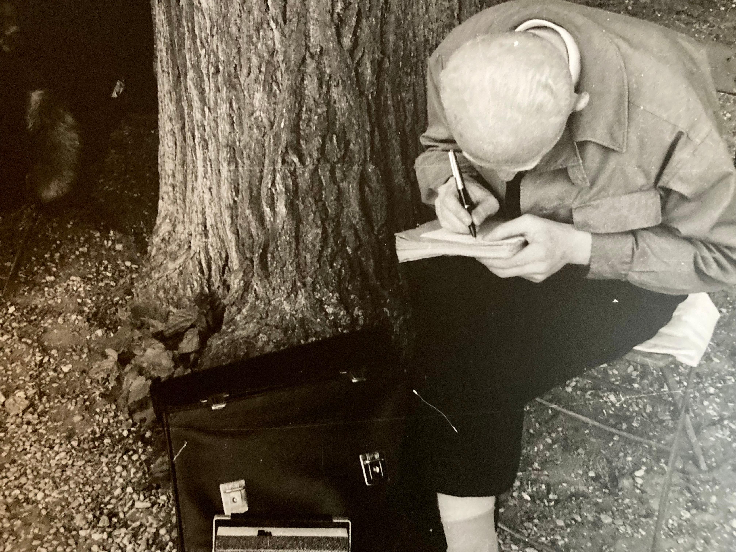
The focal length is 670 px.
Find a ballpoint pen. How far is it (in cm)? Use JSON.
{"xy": [462, 191], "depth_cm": 101.4}
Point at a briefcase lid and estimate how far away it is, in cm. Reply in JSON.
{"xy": [283, 368], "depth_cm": 106.2}
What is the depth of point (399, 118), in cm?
113.2
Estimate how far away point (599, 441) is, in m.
1.208
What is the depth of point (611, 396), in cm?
123.6
